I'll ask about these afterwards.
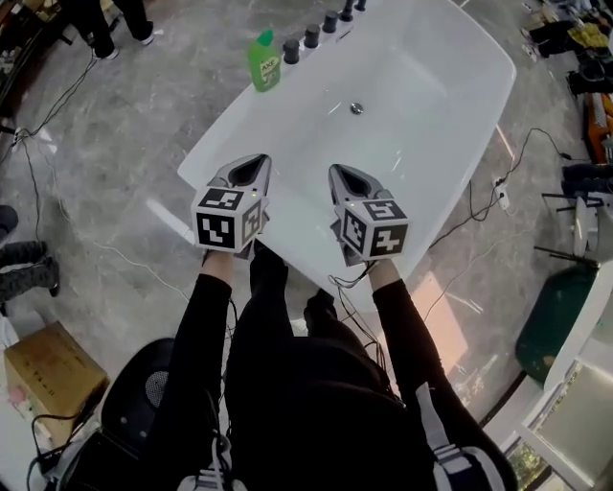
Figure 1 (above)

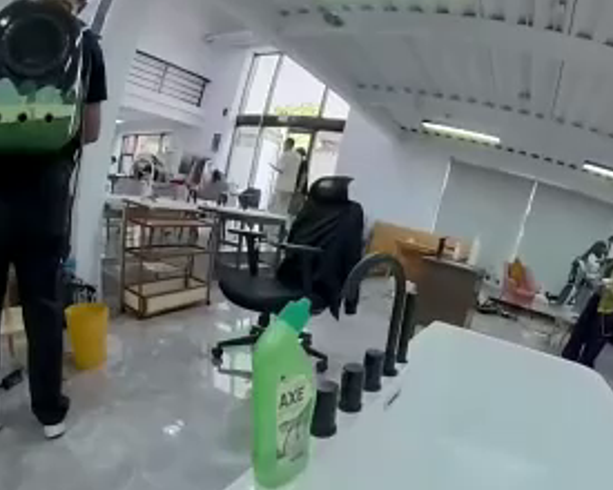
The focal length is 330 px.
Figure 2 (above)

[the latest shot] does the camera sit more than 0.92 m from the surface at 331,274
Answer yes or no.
yes
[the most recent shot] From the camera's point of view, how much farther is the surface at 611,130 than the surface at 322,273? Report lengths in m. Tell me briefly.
Something like 1.09 m.
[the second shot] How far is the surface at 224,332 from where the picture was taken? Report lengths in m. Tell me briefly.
Roughly 2.38 m from the viewpoint.
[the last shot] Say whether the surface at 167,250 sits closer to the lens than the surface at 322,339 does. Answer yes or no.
no
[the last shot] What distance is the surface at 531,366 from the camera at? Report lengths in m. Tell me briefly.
Roughly 0.92 m.
